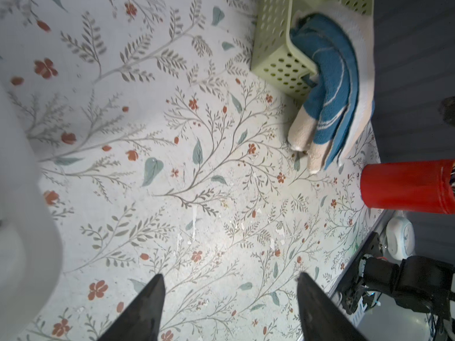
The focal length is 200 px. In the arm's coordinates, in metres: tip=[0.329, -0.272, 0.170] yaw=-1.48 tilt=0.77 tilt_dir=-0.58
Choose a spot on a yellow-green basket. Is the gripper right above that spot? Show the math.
Yellow-green basket: at (281, 65)
Spot straight below the gripper: (157, 233)
Error right in the picture ≈ 0.150 m
Error up in the picture ≈ 0.213 m
Picture right, in the arm's axes = (cos(yaw), sin(yaw)) = (cos(-1.48), sin(-1.48)) = (0.091, -0.996)
Picture up, in the arm's axes = (-sin(yaw), cos(yaw)) = (0.996, 0.091)
Move = error right × picture right + error up × picture up = 0.150 × (0.091, -0.996) + 0.213 × (0.996, 0.091) = (0.226, -0.130) m
Target = tip + move = (0.329, -0.272) + (0.226, -0.130) = (0.555, -0.402) m
Distance to move = √(0.226² + (-0.130)²) = 0.261 m
Lined up (within 0.02 m)? 0.261 ≥ 0.02, so no
